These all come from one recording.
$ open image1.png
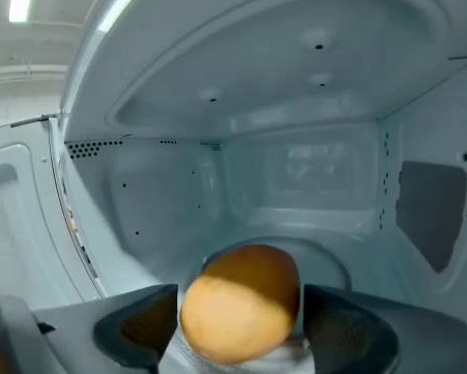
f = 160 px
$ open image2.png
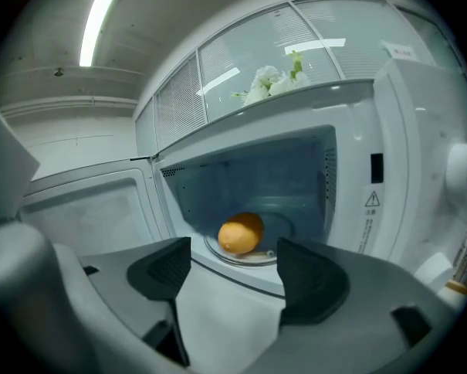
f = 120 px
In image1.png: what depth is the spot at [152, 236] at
19.1 centimeters

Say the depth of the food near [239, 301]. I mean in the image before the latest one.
6.3 centimeters

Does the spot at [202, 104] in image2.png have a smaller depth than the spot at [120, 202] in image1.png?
no

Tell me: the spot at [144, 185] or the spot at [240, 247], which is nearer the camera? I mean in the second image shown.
the spot at [240, 247]

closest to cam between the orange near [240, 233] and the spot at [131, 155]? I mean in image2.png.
the orange near [240, 233]

